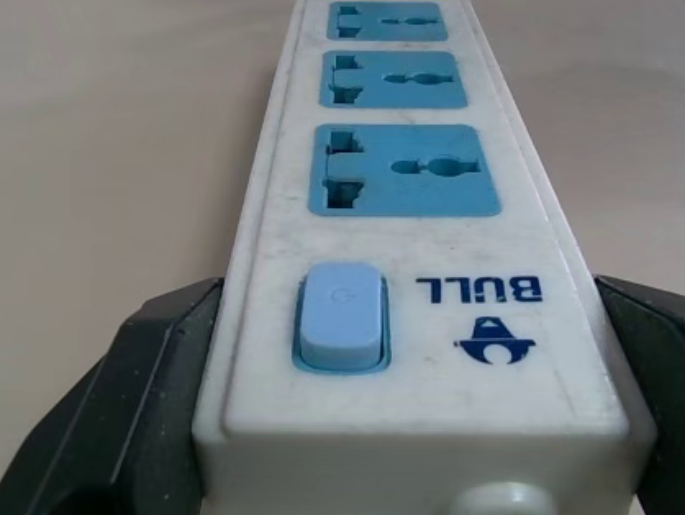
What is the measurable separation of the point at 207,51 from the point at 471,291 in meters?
0.183

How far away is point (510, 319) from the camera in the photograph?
0.088m

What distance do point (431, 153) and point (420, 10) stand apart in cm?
8.6

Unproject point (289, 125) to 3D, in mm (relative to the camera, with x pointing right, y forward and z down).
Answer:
(-11, 135, -28)

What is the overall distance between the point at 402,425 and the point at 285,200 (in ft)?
0.165

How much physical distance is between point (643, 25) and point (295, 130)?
0.234 m

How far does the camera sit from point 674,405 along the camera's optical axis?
0.238ft

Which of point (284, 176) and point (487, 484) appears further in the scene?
point (284, 176)

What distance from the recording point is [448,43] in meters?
0.171

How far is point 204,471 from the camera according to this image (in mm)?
79

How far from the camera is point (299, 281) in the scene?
95 millimetres

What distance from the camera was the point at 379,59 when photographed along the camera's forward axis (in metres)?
0.161

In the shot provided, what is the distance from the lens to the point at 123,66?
0.761 ft

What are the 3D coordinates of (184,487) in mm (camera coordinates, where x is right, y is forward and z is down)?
(-18, 74, 26)

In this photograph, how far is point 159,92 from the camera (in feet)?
0.713

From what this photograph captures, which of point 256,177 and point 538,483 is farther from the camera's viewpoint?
point 256,177

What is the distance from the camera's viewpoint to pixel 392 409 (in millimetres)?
77

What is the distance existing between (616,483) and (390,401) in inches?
1.17

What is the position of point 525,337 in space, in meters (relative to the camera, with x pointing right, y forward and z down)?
(0.024, 0.086, 0.011)

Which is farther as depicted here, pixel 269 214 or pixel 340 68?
pixel 340 68

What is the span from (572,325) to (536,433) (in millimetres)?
19

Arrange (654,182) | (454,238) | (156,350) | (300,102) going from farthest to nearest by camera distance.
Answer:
(654,182) → (300,102) → (454,238) → (156,350)

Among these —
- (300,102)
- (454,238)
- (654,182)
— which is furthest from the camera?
(654,182)
